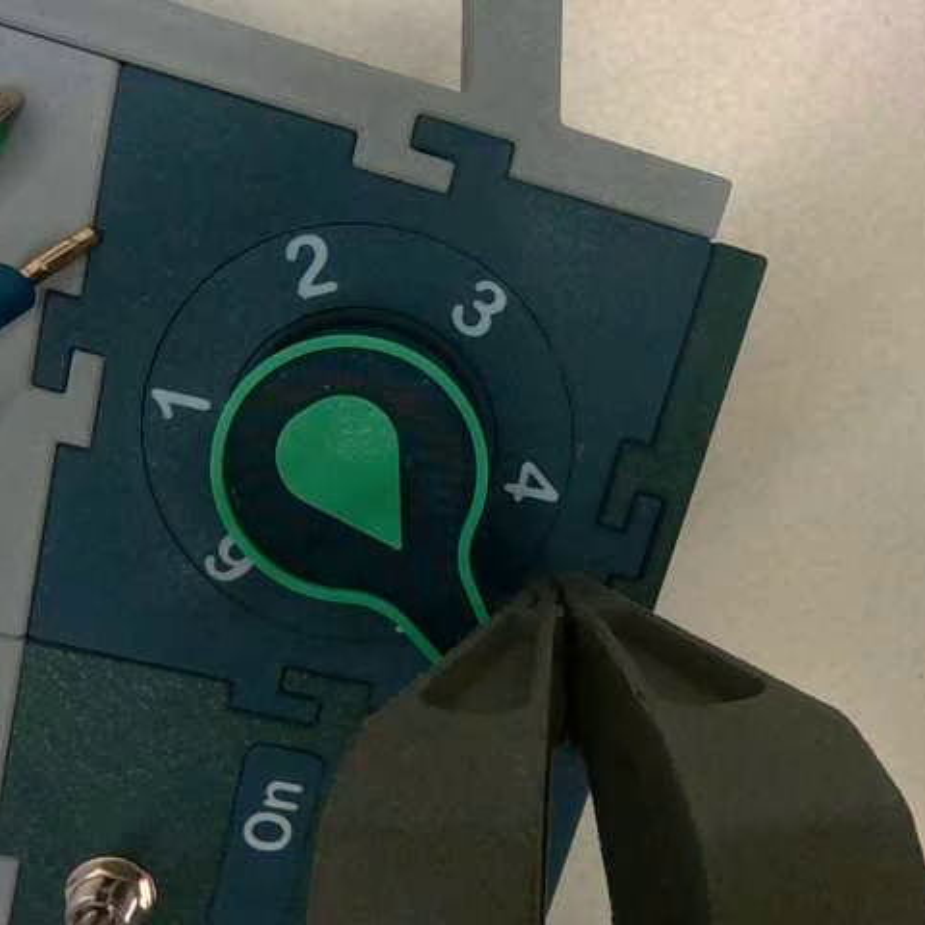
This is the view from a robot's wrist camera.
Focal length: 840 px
will need to grip the green-outlined knob, how wide is it
Report lengths in centimetres.
It measures about 4.2 cm.

what is distance of the green-outlined knob to the camera
Report lengths in centimetres.
Its depth is about 12.5 cm.

